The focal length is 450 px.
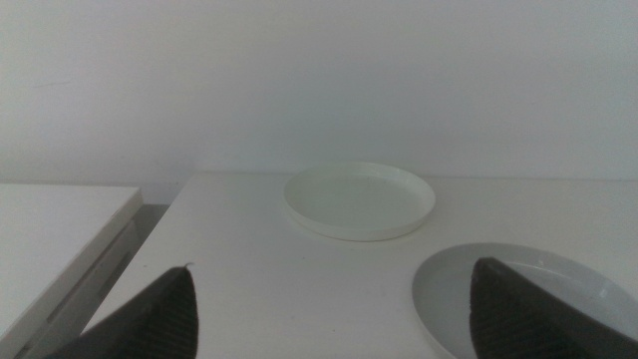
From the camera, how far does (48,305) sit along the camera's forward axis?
0.402m

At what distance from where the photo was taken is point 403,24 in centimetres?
56.1

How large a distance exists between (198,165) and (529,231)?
438mm

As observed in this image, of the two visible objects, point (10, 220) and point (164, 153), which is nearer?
point (10, 220)

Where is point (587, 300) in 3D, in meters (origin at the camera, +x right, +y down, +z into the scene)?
(0.227, 0.102, 0.390)

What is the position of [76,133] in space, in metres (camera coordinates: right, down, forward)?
(-0.344, -0.068, 0.630)

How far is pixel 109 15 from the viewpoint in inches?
22.15

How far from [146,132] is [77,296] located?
0.832 feet

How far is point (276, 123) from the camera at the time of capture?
61.6 cm

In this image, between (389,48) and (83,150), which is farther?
(83,150)

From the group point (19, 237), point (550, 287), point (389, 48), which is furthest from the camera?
point (389, 48)

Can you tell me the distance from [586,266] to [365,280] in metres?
0.204

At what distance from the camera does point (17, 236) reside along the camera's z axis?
0.485 m

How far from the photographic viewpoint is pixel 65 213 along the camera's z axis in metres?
0.532

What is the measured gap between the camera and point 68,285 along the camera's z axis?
433mm

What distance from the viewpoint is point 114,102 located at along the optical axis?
2.000 ft

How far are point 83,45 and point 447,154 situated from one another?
1.642 feet

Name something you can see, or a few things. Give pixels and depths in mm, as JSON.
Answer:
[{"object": "white bowl", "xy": [360, 199], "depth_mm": 566}, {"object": "grey bowl", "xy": [450, 293], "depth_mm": 403}]
